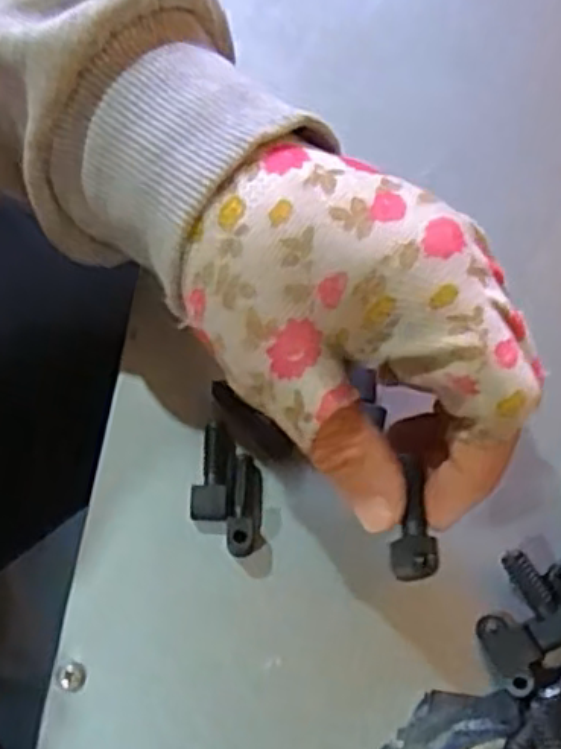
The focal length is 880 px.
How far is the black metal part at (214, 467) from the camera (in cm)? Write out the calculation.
Edge pixels: (217, 423), (209, 523)
True span ≈ 3.6 cm
Span in pixels = sqrt((217 - 209)^2 + (523 - 423)^2) = 100 px
Distance = focal length * true span / span in pixels = 880 * 3.6 / 100 = 31.7 cm
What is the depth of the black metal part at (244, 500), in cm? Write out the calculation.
Edge pixels: (242, 452), (242, 559)
True span ≈ 3.8 cm
Span in pixels = 559 - 452 = 107 px
Distance = focal length * true span / span in pixels = 880 * 3.8 / 107 = 31.3 cm
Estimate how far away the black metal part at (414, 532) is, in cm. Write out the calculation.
Edge pixels: (413, 458), (413, 582)
True span ≈ 3.6 cm
Span in pixels = 582 - 458 = 124 px
Distance = focal length * true span / span in pixels = 880 * 3.6 / 124 = 25.5 cm
